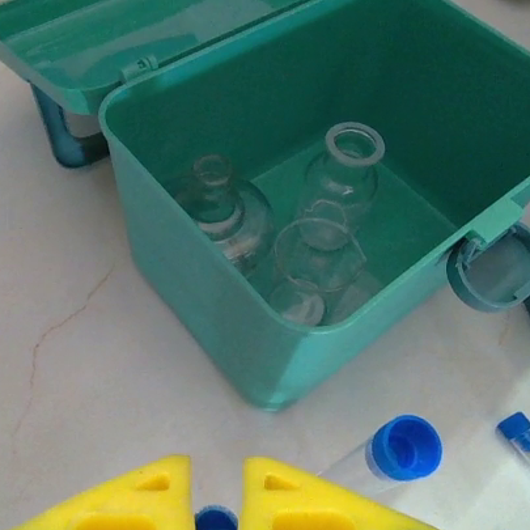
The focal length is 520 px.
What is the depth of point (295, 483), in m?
0.079
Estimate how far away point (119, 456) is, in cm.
28.3
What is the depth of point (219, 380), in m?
0.306
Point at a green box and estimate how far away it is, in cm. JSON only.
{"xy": [185, 274], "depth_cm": 25.3}
